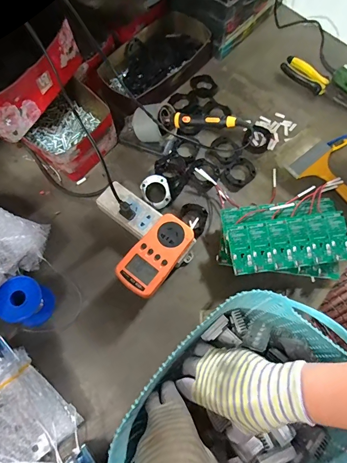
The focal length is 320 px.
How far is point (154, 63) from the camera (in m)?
0.61
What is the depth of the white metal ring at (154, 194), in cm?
55.5
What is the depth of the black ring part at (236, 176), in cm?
58.8
